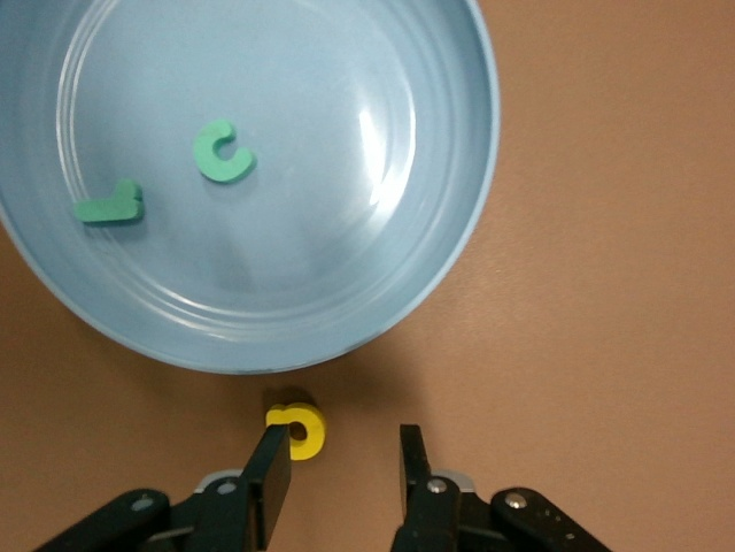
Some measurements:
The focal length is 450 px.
| forward gap from fingertips along the gripper's axis to the blue plate at x=361, y=102 (inches) | 1.4 |
| pre-approach TCP alignment for the blue plate at x=361, y=102 (inches; count left and up as positive) | [-0.2, +5.3] |
